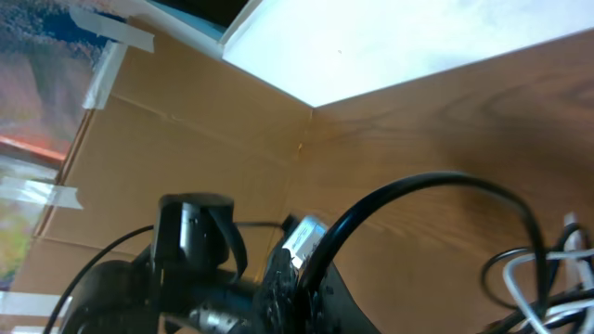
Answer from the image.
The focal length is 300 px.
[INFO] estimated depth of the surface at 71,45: 0.730 m
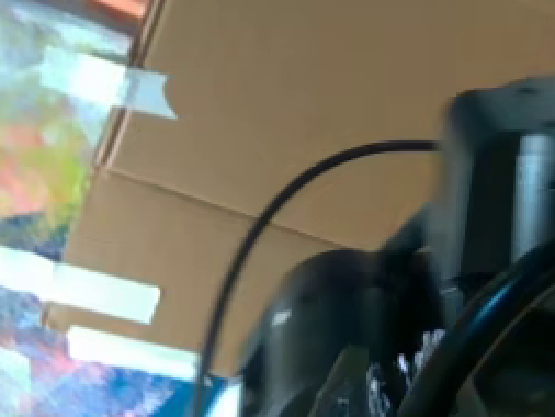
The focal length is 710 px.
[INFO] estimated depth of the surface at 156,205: 0.908 m
